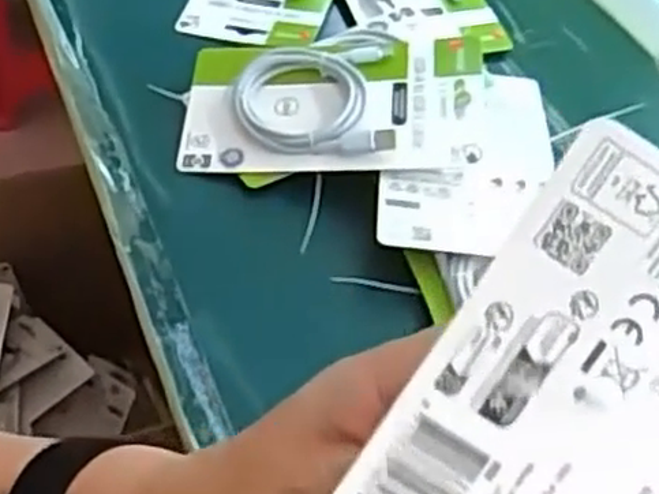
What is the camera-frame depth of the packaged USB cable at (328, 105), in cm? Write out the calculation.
Opposite edges: (185, 113), (483, 97)
Physical size across the view ≈ 18.3 cm
Apparent size = √((483 - 185)² + (113 - 97)²) = 298 px
Focal length ≈ 920 px
Depth = focal length × physical size / apparent size = 920 × 18.3 / 298 = 56.5 cm
